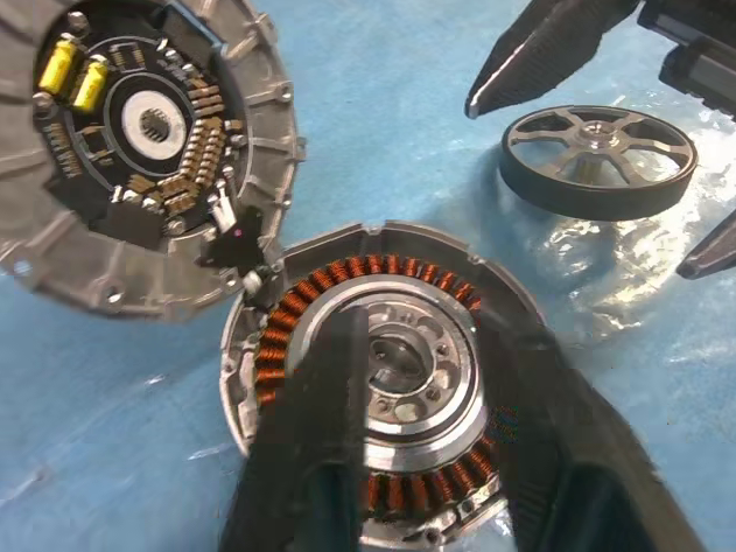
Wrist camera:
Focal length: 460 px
[request] From where the camera sits, does the rotor lie nearer than point column 514, row 367? Return a boolean.
[reply] false
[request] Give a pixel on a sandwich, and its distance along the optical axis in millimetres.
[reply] I can't answer that: there isn't a sandwich in the photo.
[request] What's the camera's distance to point column 476, row 500? In millimetres, please.
[reply] about 111 mm
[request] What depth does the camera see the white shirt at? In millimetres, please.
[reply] I can't find the white shirt in this picture.
